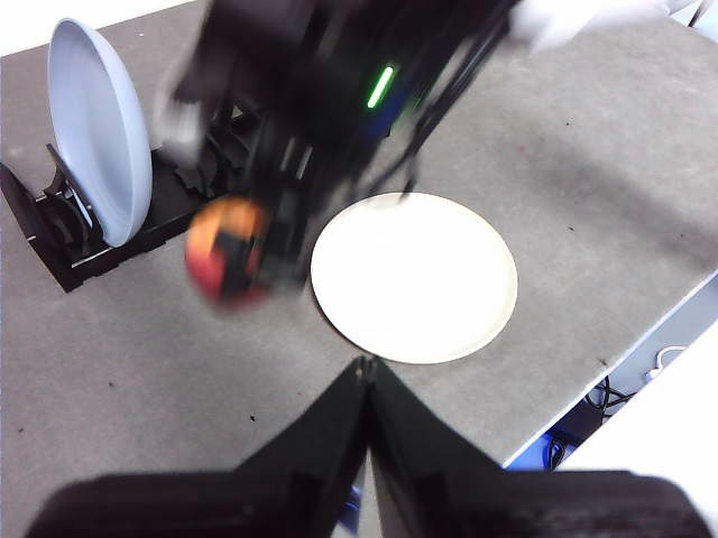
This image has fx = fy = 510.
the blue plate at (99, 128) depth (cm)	50.2
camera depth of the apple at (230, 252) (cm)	28.6
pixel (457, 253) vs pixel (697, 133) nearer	pixel (457, 253)
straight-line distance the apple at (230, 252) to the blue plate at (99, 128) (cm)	31.4
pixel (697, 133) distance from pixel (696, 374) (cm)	36.4
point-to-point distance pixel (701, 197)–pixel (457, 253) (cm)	32.1
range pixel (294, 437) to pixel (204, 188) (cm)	49.4
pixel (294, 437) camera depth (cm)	8.9
